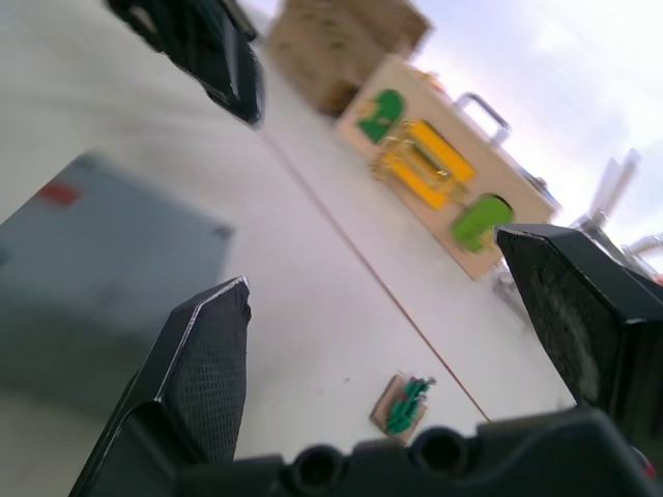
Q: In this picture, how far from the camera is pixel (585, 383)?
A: ~68 millimetres
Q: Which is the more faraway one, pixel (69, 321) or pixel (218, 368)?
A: Pixel (69, 321)
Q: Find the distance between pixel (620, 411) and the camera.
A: ~61 millimetres
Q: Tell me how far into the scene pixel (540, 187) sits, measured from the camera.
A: ~490 millimetres
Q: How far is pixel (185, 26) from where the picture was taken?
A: ~159 millimetres
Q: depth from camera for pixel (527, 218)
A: ~462 millimetres
